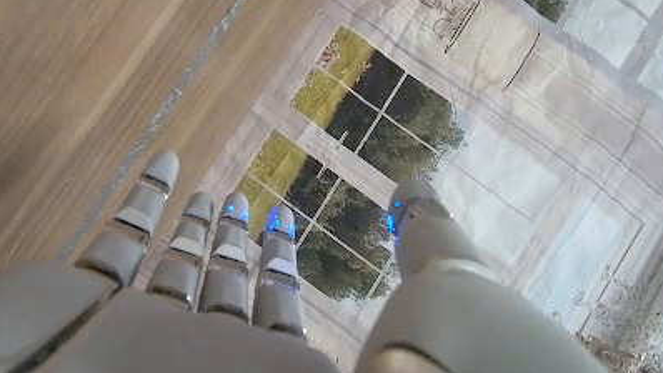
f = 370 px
Q1. Assess if pixel (242, 150) is at a larger distance from the camera than pixel (613, 160).
A1. Nope.

Q2. Compared with pixel (229, 19), is pixel (425, 32) farther from the camera?
A2. Yep.

Q3. What distance separates pixel (47, 255) from the camera in cm? Number only.
A3. 24.2

Q4. Please tell me the depth of pixel (87, 213) as seen from the camera. I need it in cm. Number only.
A4. 26.6

Q5. How far away from the viewer does pixel (375, 193) sit in cm? Number only.
A5. 59.3

